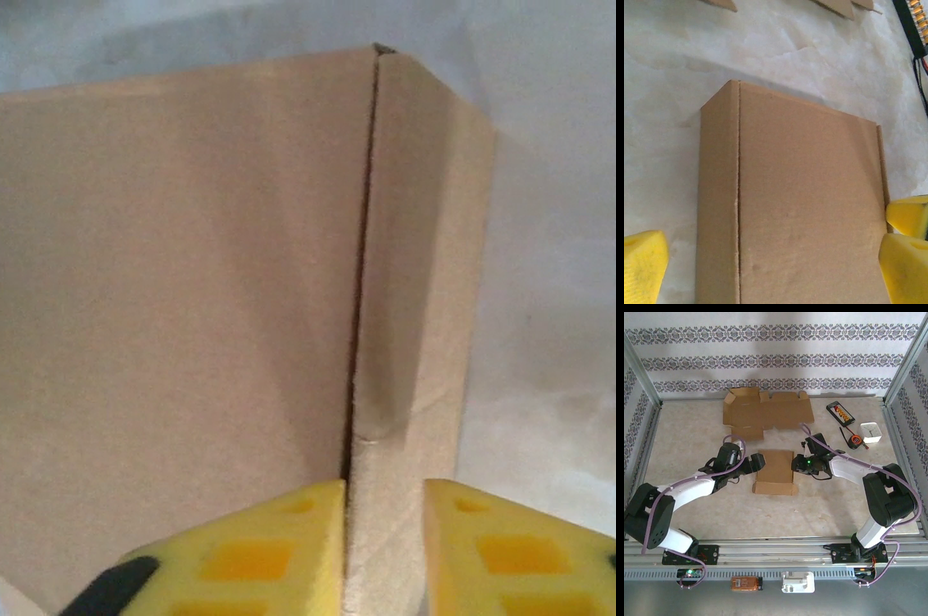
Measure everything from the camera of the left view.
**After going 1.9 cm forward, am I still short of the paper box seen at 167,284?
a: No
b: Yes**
b

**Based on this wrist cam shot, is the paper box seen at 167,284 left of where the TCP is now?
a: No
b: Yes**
b

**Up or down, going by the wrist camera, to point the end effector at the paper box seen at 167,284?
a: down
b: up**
b

